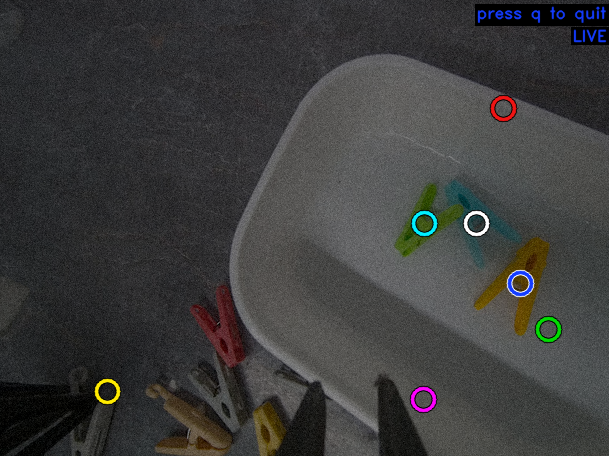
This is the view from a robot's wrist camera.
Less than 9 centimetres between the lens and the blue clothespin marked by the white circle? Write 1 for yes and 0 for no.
0
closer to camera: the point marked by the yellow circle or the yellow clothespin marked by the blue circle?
the yellow clothespin marked by the blue circle
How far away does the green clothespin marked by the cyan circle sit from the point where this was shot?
18.6 centimetres
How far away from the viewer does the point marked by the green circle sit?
16.3 centimetres
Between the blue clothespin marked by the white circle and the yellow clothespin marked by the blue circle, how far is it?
4.4 centimetres
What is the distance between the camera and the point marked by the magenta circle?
16.6 centimetres
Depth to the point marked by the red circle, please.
14.4 centimetres
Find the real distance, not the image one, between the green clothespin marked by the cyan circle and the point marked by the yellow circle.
29.1 centimetres
